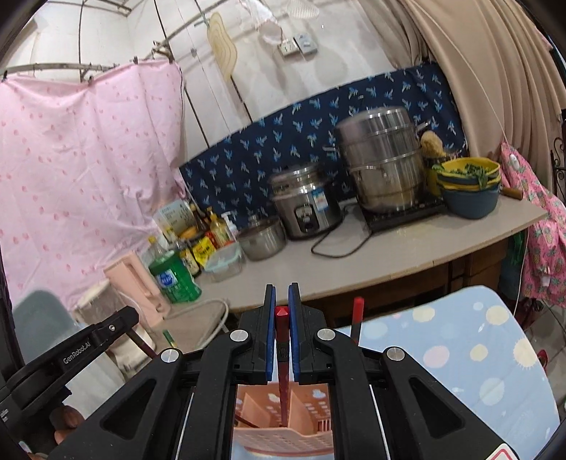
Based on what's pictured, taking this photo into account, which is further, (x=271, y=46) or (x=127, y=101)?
(x=271, y=46)

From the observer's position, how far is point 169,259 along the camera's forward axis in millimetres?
669

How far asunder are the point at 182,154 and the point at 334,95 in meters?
0.878

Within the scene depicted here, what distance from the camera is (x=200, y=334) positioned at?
488mm

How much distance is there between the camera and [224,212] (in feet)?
3.943

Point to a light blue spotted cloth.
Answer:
(473, 359)

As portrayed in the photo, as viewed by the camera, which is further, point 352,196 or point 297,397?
point 352,196

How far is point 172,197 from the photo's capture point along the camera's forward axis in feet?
3.571

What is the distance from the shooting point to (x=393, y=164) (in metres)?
0.575

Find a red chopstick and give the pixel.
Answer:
(282, 369)

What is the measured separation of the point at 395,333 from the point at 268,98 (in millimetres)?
1117

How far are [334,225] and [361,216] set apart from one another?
130 millimetres

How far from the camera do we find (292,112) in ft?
2.973

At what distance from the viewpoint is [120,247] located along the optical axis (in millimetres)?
695

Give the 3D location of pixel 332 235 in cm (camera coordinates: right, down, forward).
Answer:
(17.7, 2.1, 79.4)

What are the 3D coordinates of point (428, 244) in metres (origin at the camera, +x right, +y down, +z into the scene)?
(0.389, 0.036, 0.506)

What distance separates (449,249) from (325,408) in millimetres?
464

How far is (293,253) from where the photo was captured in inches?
31.11

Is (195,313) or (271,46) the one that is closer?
(195,313)
